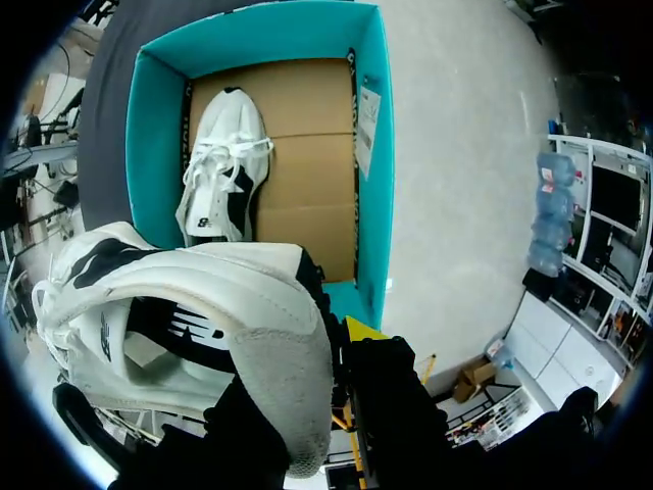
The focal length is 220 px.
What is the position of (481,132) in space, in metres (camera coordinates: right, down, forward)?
(1.030, -0.721, 1.038)

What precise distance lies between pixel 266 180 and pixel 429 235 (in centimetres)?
116.8

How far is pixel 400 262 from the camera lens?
4.172 ft

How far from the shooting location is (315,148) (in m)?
0.310

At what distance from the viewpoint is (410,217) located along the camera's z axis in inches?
46.52

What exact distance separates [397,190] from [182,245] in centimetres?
107.4

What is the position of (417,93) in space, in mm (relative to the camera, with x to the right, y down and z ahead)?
(516, -832, 941)

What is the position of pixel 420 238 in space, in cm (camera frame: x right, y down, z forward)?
(57.2, -1.1, 123.2)

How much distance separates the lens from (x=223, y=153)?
0.223m

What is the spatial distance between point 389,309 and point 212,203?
54.84 inches

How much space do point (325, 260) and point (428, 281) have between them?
1.225m

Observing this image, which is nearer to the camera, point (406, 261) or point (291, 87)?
point (291, 87)

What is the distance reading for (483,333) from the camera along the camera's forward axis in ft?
5.607

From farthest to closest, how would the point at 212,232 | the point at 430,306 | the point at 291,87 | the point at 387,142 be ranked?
the point at 430,306, the point at 291,87, the point at 212,232, the point at 387,142

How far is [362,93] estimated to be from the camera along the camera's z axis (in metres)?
0.223

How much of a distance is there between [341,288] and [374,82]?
0.311m

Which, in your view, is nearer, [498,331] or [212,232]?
[212,232]

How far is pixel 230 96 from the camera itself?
0.221 metres

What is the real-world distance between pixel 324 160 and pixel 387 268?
7.56 inches

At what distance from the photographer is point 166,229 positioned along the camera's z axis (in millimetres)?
242

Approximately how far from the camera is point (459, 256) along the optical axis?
4.325 feet

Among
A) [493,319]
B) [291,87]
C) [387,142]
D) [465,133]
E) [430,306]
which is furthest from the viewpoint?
[493,319]

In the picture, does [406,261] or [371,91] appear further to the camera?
[406,261]
